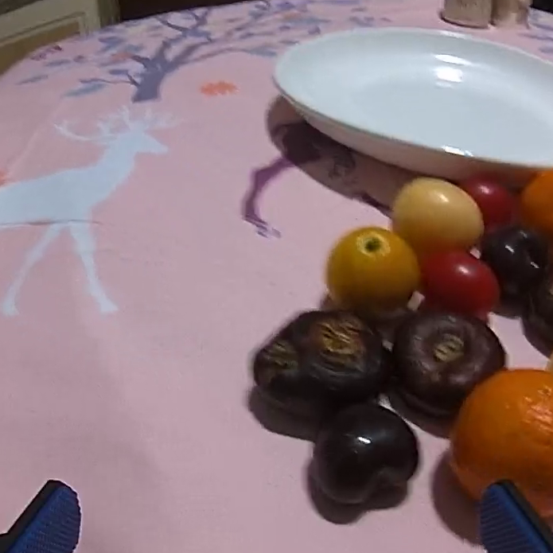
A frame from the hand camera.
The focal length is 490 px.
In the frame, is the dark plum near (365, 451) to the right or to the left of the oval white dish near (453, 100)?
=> Left.
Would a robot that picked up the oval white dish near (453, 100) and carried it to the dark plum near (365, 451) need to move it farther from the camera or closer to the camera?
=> Closer.
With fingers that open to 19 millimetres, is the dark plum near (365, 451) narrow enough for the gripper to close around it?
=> Nope.
